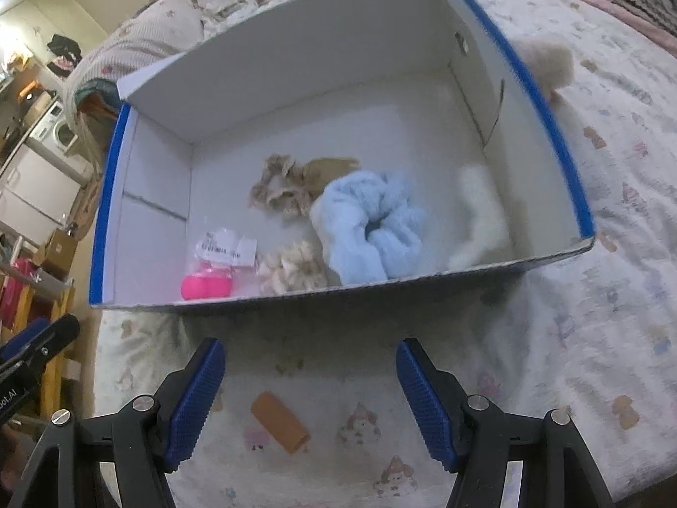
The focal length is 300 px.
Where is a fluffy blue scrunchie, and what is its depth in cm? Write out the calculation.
Location: (365, 220)
Endpoints: (354, 172), (388, 279)
Span in the image = sqrt((388 - 354)^2 + (279 - 172)^2) = 112 px
True span ≈ 8.0 cm
Depth = focal length * true span / span in the image = 300 * 8.0 / 112 = 21.4 cm
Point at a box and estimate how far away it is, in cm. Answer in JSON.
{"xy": [392, 71], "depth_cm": 25.7}
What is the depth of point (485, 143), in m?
0.214
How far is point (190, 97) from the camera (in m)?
0.272
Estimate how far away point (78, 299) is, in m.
1.421
